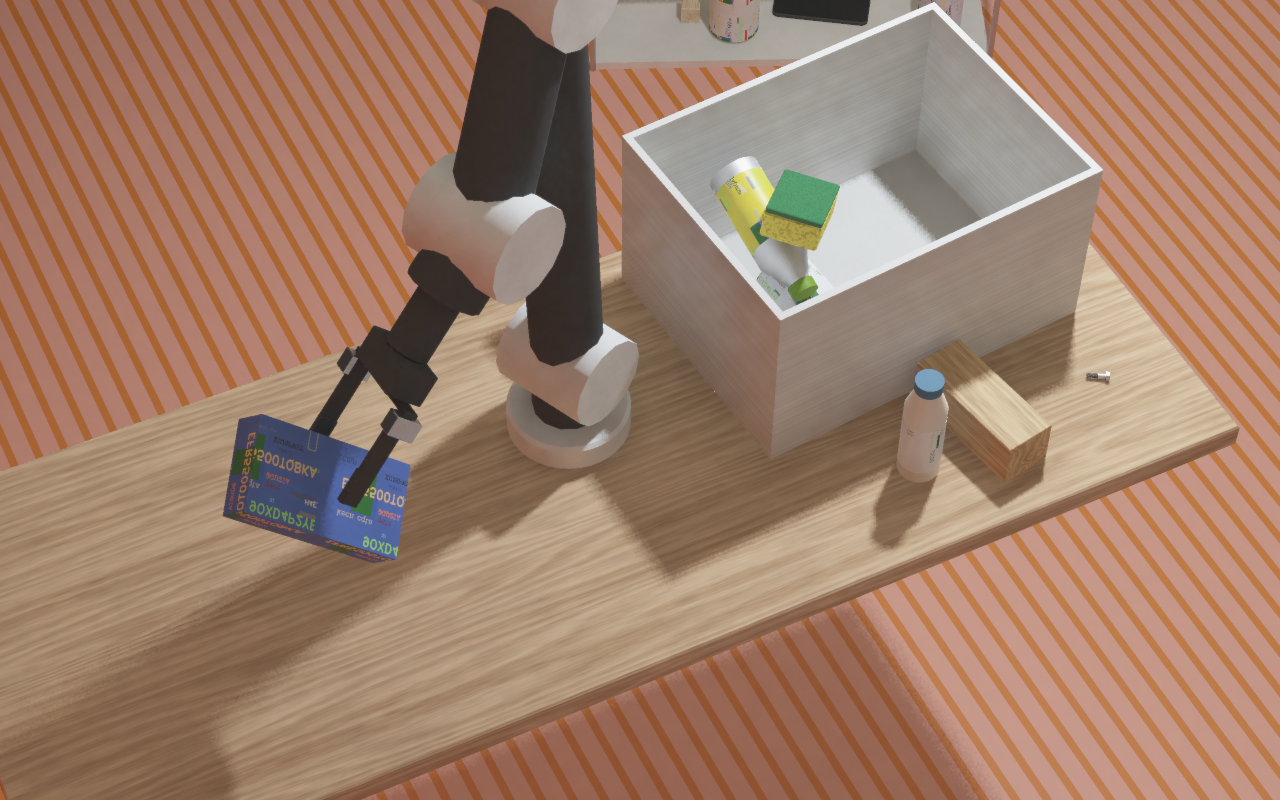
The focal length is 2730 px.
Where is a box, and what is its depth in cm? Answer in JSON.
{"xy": [308, 487], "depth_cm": 249.5}
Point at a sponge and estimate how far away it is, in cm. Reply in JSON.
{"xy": [799, 210], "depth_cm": 282.1}
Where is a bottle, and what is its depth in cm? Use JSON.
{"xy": [923, 428], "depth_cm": 276.8}
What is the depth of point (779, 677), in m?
3.723
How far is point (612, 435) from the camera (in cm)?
283.1
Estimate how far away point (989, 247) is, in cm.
280.3
